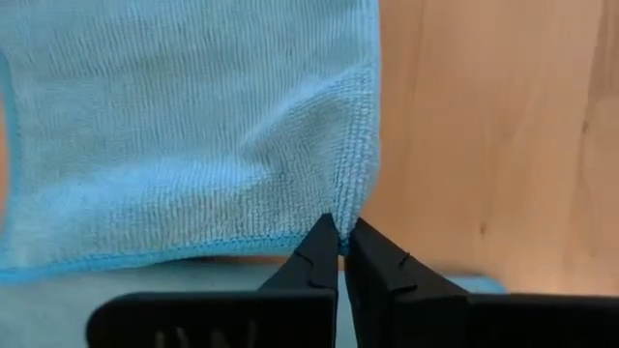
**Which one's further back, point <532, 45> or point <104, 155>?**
Point <532, 45>

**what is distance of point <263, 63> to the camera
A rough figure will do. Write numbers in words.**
Thirteen centimetres

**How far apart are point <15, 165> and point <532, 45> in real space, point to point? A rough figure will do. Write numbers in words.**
Twenty-four centimetres

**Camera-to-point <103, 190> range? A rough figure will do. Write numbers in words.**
Twelve centimetres

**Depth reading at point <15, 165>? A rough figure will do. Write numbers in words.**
Twelve centimetres

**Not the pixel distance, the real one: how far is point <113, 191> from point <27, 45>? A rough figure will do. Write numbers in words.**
Six centimetres

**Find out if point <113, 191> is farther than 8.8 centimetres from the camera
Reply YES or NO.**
YES

